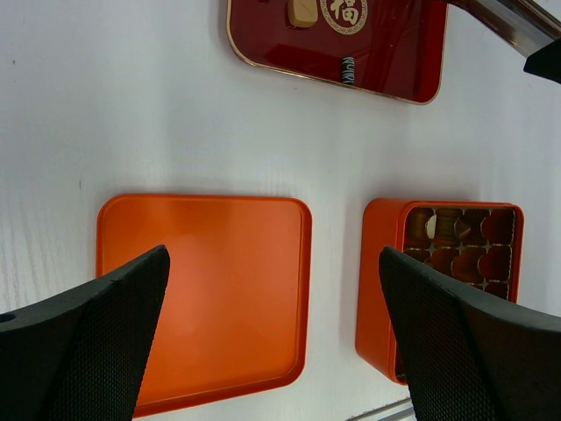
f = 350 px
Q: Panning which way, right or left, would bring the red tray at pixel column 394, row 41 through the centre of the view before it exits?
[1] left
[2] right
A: 2
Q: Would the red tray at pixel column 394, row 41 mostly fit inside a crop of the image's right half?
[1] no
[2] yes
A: 2
